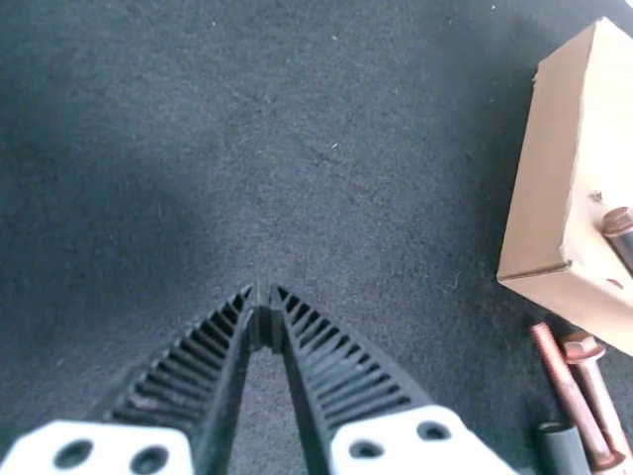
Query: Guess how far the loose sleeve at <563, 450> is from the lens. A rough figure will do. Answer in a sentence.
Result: It's 18 cm away.
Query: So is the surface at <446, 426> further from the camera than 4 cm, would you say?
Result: yes
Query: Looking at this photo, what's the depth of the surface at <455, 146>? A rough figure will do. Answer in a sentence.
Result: That's 22 cm.
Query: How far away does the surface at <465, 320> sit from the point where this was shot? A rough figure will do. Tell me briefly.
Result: Depth: 20 cm.
